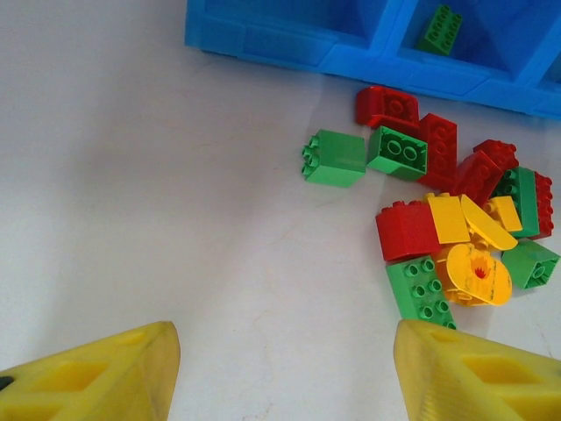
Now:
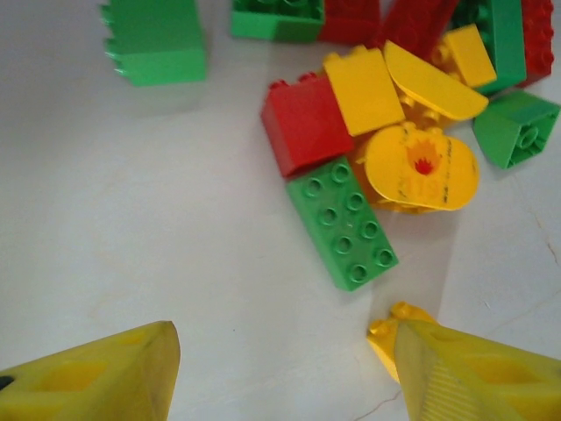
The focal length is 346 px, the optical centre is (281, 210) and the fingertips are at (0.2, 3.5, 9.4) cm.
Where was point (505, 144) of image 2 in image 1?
[524, 272]
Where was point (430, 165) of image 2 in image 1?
[483, 273]
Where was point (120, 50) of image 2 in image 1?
[320, 162]
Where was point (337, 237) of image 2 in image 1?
[423, 306]
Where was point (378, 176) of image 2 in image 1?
[453, 272]
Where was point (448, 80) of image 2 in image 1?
[495, 224]
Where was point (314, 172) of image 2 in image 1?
[411, 261]
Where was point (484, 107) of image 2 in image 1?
[515, 245]
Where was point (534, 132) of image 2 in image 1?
[542, 269]
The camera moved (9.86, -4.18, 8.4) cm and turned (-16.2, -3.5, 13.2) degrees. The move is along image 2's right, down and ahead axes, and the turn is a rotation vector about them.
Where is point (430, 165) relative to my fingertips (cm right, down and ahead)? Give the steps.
Match in image 1: (483, 273)
Lens distortion: small
With the camera's turn undone = (483, 273) rotated by (16.2, 3.5, -13.2) degrees = (512, 123)
Shift in x = 512 - 430 = 82 px
Pixels from centre = 512 - 281 = 231 px
Depth = (focal length × move right - pixels from centre × move ahead) / shift = (346 × 9.86 - 231 × 8.4) / 82 = (3411.56 - 1940.4) / 82 = 1471.16 / 82 = 17.9 cm
Right of the camera = (x - centre x) × depth / focal length = (430 - 281) × 17.9 / 346 = 7.7 cm
Down from the camera = (y - centre y) × depth / focal length = (165 - 210) × 17.9 / 346 = -2.3 cm
From the fingertips = (right, down, depth) - fingertips = (7.7, -2.3, 17.9) - (0.2, 3.5, 9.4) = (7.5, -5.8, 8.5) cm
Is that point where the fingertips would close? no
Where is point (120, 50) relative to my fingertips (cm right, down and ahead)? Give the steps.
Match in image 1: (320, 162)
Lens distortion: small
With the camera's turn undone = (320, 162) rotated by (16.2, 3.5, -13.2) degrees = (321, 44)
Shift in x = 321 - 120 = 201 px
Pixels from centre = 321 - 281 = 40 px
Depth = (focal length × move right - pixels from centre × move ahead) / shift = (346 × 9.86 - 40 × 8.4) / 201 = (3411.56 - 336) / 201 = 3075.56 / 201 = 15.3 cm
Right of the camera = (x - centre x) × depth / focal length = (120 - 281) × 15.3 / 346 = -7.1 cm
Down from the camera = (y - centre y) × depth / focal length = (50 - 210) × 15.3 / 346 = -7.1 cm
From the fingertips = (right, down, depth) - fingertips = (-7.1, -7.1, 15.3) - (0.2, 3.5, 9.4) = (-7.3, -10.6, 5.9) cm
Is that point where the fingertips would close? no
